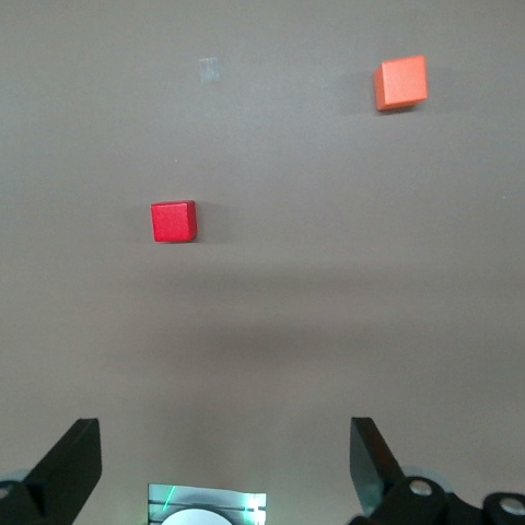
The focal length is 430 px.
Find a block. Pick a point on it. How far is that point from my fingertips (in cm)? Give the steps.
Where the fingertips would meet: at (226, 427), depth ≈ 16.4 cm
Block: at (398, 77), depth ≈ 49.8 cm
Ahead = object depth - fingertip depth = 49.8 - 16.4 = 33.4 cm
Right of the fingertips ≈ 18.3 cm
Down from the fingertips ≈ -28.7 cm
Distance = √(ahead² + right² + down²) = √(33.4² + 18.3² + (-28.7)²) = 47.7 cm
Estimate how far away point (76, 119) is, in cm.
58.4
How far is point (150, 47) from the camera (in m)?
0.555
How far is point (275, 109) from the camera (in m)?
0.561
